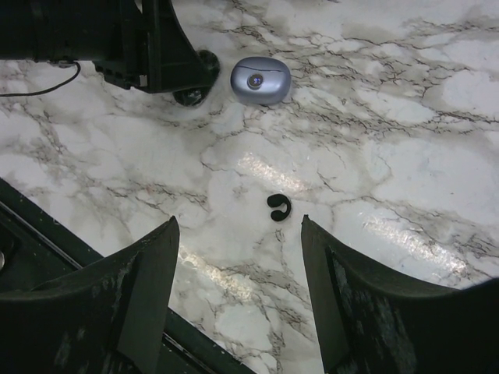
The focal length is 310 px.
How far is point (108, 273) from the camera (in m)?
0.085
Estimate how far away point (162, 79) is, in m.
0.273
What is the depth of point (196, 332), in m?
0.307
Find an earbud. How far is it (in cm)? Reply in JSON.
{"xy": [276, 200], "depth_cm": 30.3}
